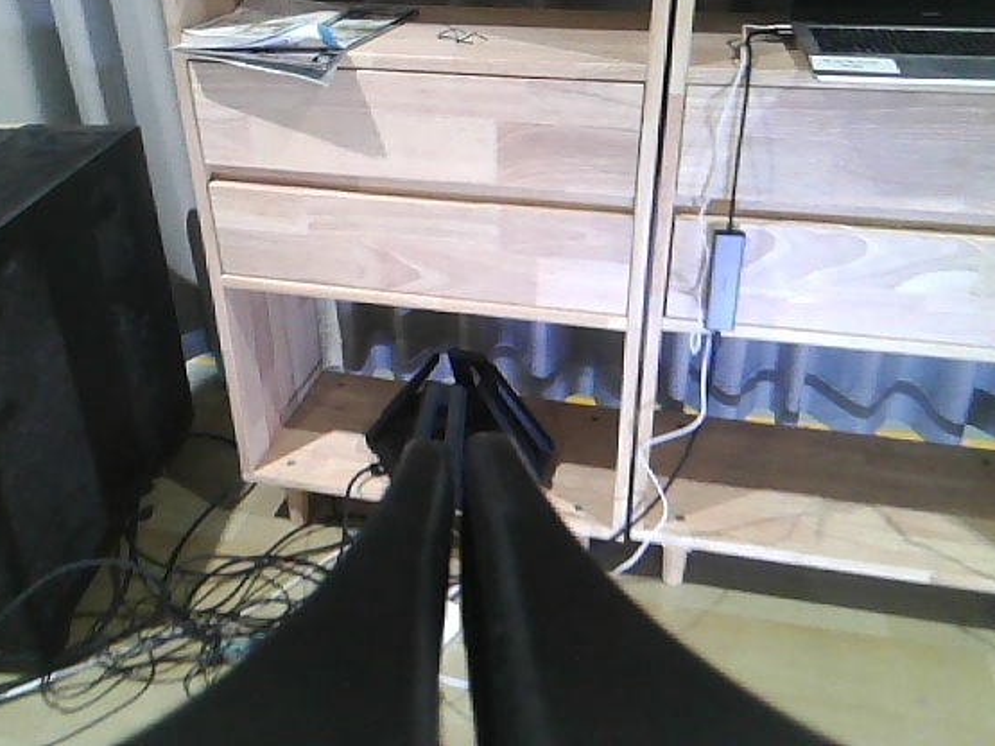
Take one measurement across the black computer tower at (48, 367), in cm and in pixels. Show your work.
Physical size: about 79.8 cm
Edges: (48, 128), (48, 662)
Size in the image = 662 - 128 = 534 px
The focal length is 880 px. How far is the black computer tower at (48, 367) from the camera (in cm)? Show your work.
Distance = focal length * physical size / size in the image = 880 * 79.8 / 534 = 131.5 cm
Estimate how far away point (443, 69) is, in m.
1.019
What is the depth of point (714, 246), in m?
1.013
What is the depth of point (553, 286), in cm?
111.2
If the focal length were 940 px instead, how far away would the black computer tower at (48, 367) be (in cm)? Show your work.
Distance = focal length * physical size / size in the image = 940 * 79.8 / 534 = 140.5 cm
